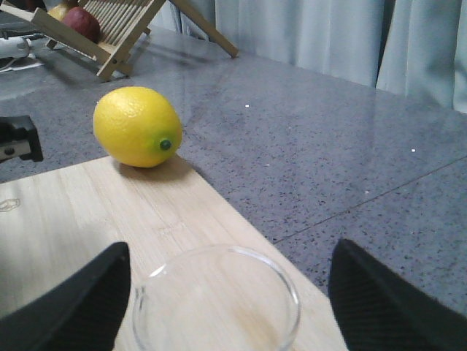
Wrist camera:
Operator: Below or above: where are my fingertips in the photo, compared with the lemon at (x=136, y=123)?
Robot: Below
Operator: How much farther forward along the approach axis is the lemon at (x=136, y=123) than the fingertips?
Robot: Around 0.164m
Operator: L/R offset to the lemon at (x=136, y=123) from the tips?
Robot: 0.072m to the left
